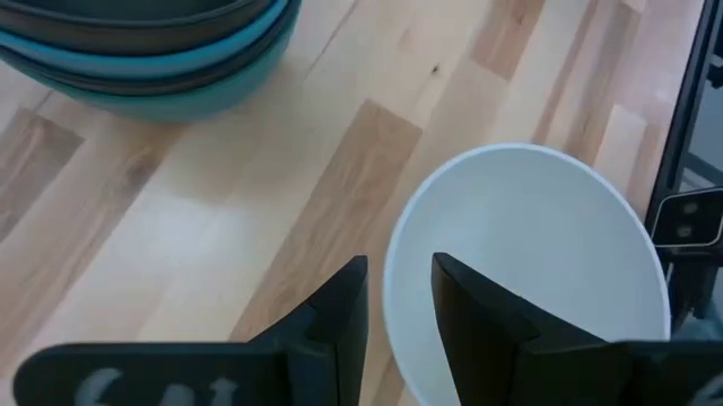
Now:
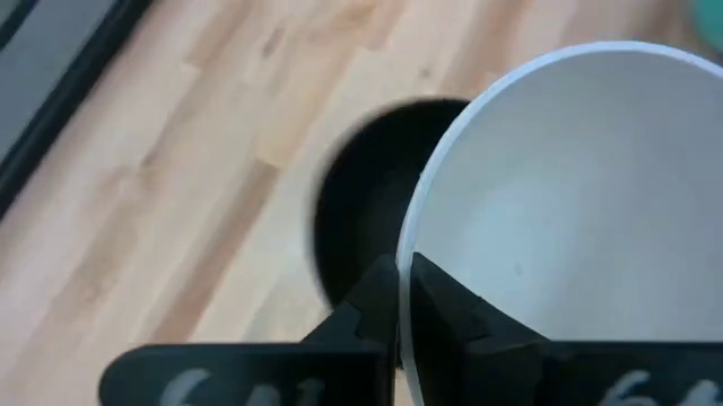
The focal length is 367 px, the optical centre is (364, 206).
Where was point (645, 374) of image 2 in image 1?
on the gripper
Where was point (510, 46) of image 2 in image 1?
out of view
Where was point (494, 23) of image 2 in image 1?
out of view
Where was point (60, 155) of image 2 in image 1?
out of view
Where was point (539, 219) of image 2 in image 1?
out of view
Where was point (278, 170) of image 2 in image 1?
out of view
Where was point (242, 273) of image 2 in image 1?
out of view
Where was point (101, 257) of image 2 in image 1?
out of view
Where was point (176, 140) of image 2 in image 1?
out of view
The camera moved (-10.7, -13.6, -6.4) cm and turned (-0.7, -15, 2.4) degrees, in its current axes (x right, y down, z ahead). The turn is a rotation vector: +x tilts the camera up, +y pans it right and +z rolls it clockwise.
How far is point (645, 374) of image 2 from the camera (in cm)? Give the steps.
Match in image 1: it moves with the camera, so can't triangulate
Depth by eye ≈ 3.5 cm
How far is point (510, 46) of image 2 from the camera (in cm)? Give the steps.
Match in image 1: out of view, so can't triangulate
Depth by eye ≈ 35.2 cm
